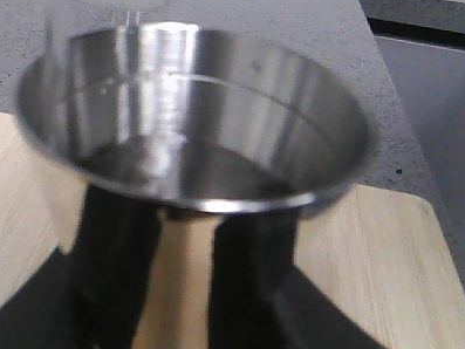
Which horizontal and vertical shift centers the end effector on the jigger at x=192, y=138? [inches] Answer in JSON. Positive means left and down.
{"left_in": -0.2, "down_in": -1.0}
So how far away from us is the jigger at x=192, y=138 in this picture? [inches] Answer in JSON.
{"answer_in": 4.2}
